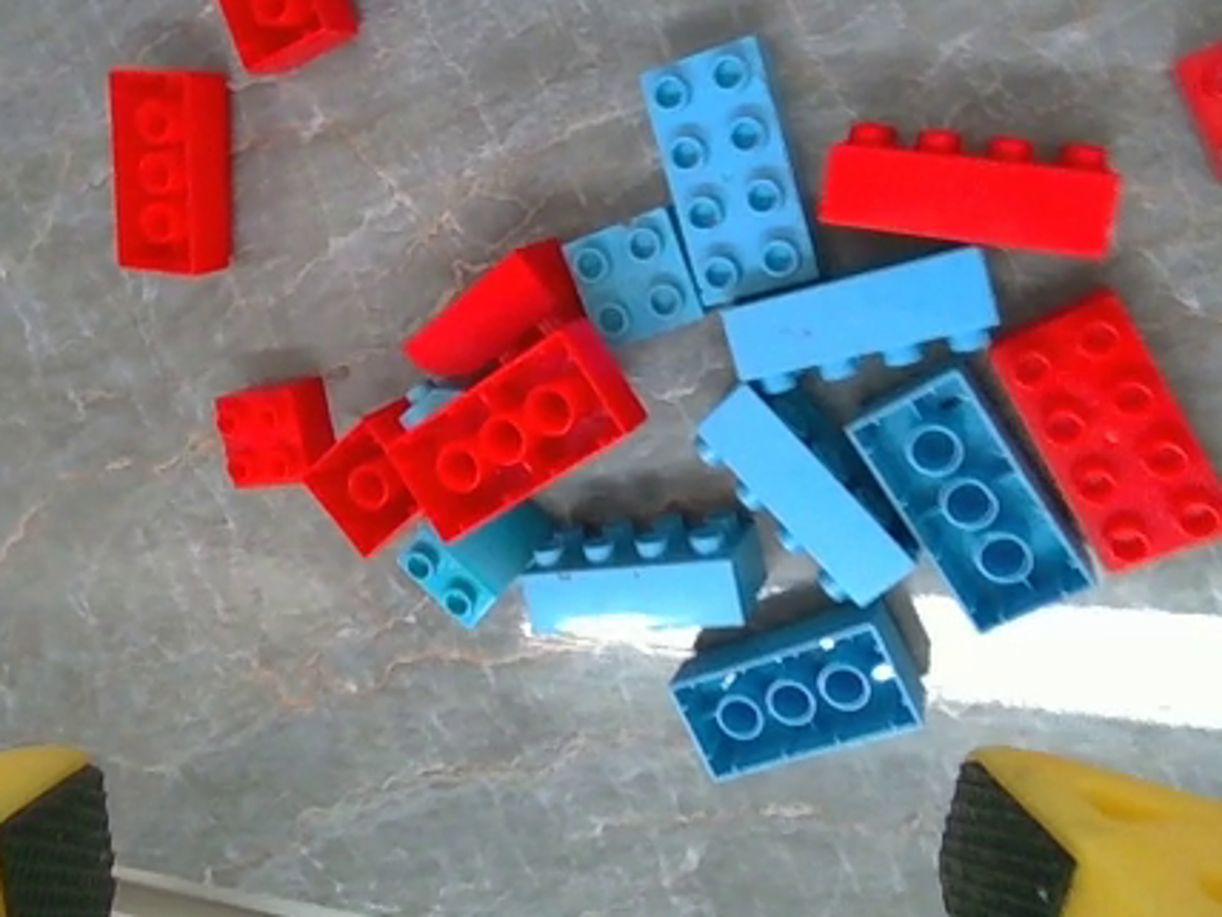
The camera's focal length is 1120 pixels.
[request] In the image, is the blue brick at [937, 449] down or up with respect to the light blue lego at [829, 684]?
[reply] up
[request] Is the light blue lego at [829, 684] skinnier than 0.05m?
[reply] yes
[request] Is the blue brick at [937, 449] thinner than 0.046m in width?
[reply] yes
